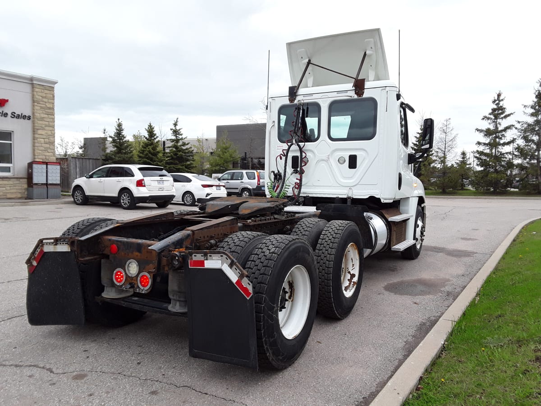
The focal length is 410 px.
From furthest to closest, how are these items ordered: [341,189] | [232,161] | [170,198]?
[232,161] → [170,198] → [341,189]

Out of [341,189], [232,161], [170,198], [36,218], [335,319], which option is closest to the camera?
[335,319]

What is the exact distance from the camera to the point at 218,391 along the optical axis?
113 inches

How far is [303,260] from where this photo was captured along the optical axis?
3.36 metres

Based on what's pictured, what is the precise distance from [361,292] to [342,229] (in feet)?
4.80

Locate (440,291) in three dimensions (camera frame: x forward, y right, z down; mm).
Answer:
(5590, 2327, 1205)

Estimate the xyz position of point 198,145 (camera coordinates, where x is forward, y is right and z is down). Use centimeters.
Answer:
(4772, -845, -666)

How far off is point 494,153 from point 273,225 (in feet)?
121

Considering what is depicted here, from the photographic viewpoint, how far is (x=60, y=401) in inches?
107

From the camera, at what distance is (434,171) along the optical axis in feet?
123

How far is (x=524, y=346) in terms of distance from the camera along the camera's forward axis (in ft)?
10.8

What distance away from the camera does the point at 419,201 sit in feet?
25.3

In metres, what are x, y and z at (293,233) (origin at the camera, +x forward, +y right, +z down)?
(4.45, 0.25, 0.34)

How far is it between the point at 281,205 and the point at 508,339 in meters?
2.79

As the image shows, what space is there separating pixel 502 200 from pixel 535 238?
22664mm

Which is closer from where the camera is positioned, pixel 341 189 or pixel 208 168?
pixel 341 189

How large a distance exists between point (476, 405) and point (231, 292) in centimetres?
172

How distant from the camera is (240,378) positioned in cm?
307

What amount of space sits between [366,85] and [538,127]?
121 ft

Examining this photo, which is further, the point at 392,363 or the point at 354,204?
the point at 354,204

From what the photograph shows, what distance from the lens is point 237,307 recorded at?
2.72 m

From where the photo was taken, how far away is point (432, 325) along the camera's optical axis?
14.2 feet

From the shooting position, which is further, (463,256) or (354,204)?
(463,256)
